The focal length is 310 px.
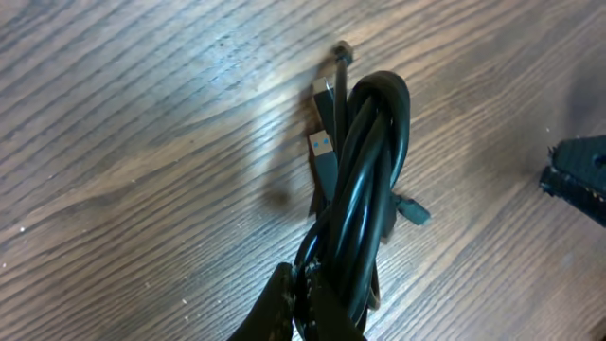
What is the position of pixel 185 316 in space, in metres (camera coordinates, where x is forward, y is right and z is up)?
(0.179, -0.070, -0.086)

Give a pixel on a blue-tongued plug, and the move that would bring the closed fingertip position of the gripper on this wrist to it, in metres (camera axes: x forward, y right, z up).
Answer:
[322,148], offset (0.085, 0.012, 0.047)

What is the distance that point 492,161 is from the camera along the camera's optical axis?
228mm

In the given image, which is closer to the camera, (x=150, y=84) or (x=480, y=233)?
(x=150, y=84)

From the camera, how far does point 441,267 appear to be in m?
0.23

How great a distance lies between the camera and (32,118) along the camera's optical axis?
145mm

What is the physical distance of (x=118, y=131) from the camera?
0.511 feet

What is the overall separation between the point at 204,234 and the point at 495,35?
0.768 ft

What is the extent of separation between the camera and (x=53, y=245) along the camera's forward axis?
0.508ft

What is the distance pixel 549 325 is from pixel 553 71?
22.0cm

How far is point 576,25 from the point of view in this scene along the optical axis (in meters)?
0.23

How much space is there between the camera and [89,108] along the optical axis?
0.494ft

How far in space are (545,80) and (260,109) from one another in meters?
0.22

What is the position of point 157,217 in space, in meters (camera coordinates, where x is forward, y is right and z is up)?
(0.167, -0.080, -0.025)

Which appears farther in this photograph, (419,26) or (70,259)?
(419,26)

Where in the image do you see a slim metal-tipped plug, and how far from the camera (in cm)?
(343, 55), 17.9 cm

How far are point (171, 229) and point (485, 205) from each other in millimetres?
220

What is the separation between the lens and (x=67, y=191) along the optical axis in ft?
0.50

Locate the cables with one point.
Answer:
(365, 170)

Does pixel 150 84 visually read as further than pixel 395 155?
Yes
